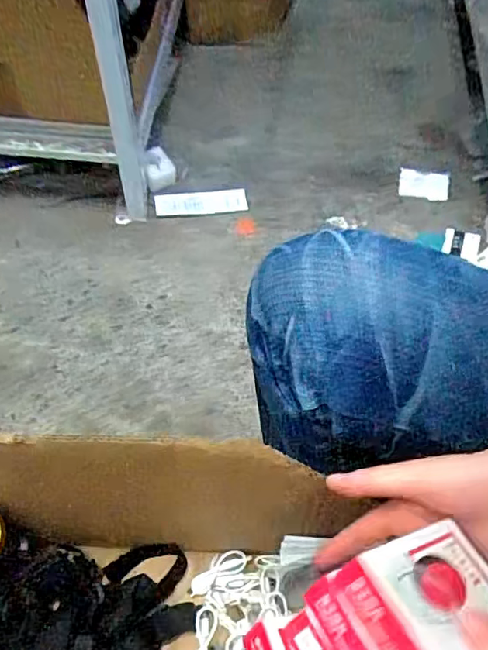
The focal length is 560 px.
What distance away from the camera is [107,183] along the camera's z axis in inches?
40.63

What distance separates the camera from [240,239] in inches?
39.93

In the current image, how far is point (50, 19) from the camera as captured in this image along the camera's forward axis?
36.30 inches

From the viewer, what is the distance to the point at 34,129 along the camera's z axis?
98.2 centimetres

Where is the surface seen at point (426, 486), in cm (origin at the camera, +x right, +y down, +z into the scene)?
(10.4, 9.2, 30.7)

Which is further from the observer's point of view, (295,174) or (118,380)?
(295,174)

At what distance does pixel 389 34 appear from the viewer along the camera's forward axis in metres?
1.165

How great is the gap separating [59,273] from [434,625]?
2.767 feet

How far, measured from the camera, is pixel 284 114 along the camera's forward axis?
1176mm

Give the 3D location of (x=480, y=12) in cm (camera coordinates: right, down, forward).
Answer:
(40.6, -52.5, 104.7)

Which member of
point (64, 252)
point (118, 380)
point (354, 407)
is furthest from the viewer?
point (64, 252)

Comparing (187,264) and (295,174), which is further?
(295,174)

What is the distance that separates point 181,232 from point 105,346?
0.870ft

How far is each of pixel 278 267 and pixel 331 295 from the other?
4.5 centimetres

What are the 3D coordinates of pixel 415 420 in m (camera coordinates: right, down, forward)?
(0.107, 0.060, 0.343)

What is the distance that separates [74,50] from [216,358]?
1.845 feet

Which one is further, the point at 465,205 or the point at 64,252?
the point at 465,205

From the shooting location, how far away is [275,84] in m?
1.167

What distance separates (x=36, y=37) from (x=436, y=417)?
0.916 meters

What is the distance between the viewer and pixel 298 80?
1.127 meters

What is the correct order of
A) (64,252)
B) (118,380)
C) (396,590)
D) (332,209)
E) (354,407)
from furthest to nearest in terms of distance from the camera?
1. (332,209)
2. (64,252)
3. (118,380)
4. (354,407)
5. (396,590)

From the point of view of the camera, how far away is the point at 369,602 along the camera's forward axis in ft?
0.785

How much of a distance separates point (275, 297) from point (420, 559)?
0.173 m
